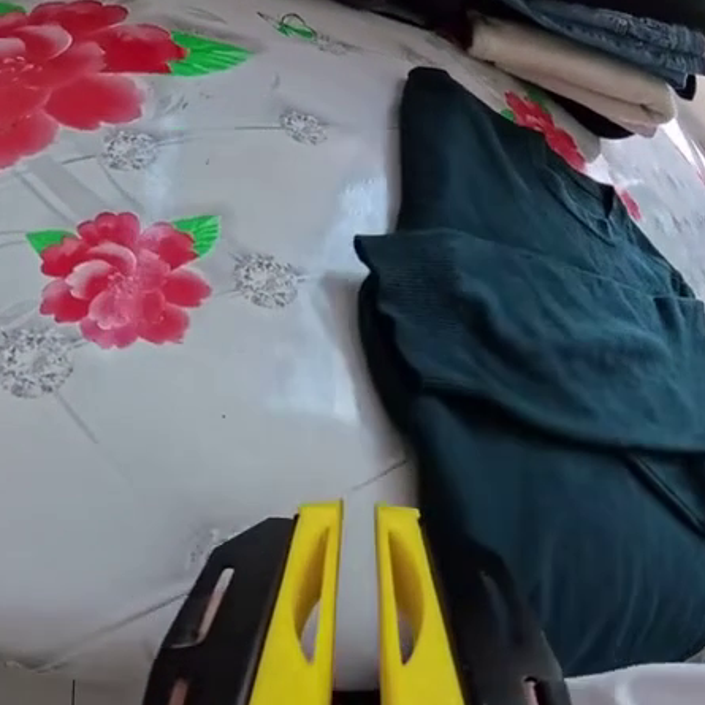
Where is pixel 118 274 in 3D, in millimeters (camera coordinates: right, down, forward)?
(-99, -39, 182)

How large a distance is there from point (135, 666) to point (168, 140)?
0.818ft

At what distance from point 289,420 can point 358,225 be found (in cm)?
12.8

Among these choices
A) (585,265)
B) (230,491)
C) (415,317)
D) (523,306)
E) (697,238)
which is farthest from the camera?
(697,238)

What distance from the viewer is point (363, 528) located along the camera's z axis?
0.585 ft

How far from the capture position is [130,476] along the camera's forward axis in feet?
0.479

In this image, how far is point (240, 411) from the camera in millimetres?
177

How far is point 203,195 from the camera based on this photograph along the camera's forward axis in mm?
220

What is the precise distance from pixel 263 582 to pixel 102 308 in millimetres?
140

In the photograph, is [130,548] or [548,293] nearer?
[130,548]

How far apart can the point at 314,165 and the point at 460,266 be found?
0.338ft

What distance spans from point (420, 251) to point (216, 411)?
0.137m

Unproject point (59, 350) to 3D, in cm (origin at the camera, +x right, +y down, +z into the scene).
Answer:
(-11.2, -0.8, 15.4)

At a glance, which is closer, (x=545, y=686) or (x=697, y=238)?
(x=545, y=686)

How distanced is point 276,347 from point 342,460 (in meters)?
0.058

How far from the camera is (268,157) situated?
25.1 cm

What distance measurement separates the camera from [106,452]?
0.479ft

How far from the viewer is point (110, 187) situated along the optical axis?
0.199 meters

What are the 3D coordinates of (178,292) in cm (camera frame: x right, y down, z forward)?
(-7.4, -2.9, 19.0)

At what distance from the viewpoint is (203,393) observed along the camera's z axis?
174 mm

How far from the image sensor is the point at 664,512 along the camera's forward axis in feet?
0.987

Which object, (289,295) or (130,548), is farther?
(289,295)

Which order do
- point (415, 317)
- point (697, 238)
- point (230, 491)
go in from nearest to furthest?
point (230, 491) → point (415, 317) → point (697, 238)
